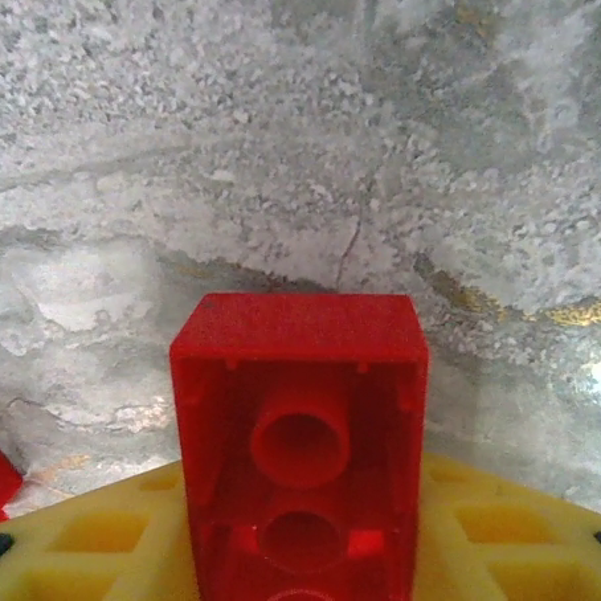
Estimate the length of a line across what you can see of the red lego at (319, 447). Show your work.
Real size ≈ 3.2 cm
Edge pixels: (182, 447), (420, 447)
Apparent size = 420 − 182 = 238 px
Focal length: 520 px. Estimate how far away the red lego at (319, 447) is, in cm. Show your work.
Depth = focal length × real size / apparent size = 520 × 3.2 / 238 = 7.0 cm
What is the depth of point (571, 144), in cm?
7.2
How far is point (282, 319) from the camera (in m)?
0.073
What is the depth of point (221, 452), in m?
0.078
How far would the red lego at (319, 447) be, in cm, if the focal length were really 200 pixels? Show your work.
Depth = focal length × real size / apparent size = 200 × 3.2 / 238 = 2.7 cm
